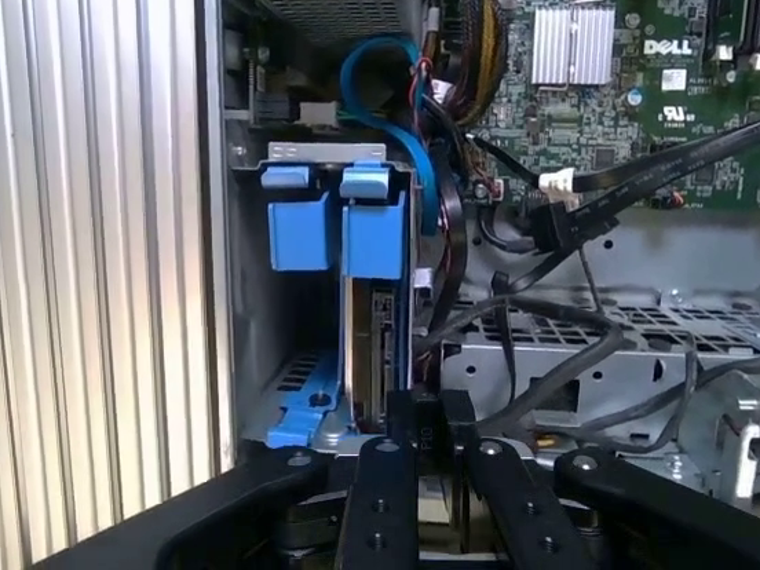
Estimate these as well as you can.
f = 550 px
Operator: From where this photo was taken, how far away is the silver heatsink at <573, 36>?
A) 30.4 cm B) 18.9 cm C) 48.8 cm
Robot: A
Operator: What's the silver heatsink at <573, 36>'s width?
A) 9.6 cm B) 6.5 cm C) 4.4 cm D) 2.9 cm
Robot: C
